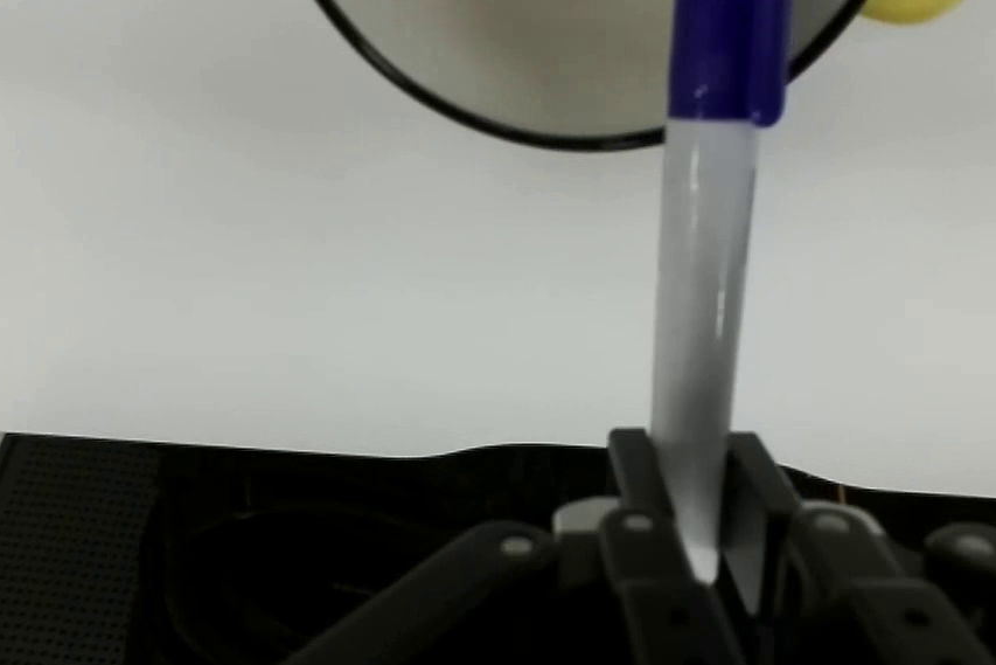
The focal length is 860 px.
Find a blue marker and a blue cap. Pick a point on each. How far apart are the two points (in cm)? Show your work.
Blue marker: pixel (704, 265), depth: about 14.6 cm
Blue cap: pixel (729, 44), depth: about 13.2 cm
Difference across the image: about 3.2 cm
Depth difference = 14.6 - 13.2 = 1.4 cm
Total distance = sqrt(difference across the image^2 + depth difference^2) = sqrt(3.2^2 + 1.4^2) = 3.5 cm
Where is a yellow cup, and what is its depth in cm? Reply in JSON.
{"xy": [533, 57], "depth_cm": 17.6}
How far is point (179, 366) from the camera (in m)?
0.431
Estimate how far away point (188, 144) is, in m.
0.299
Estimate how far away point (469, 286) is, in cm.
35.5
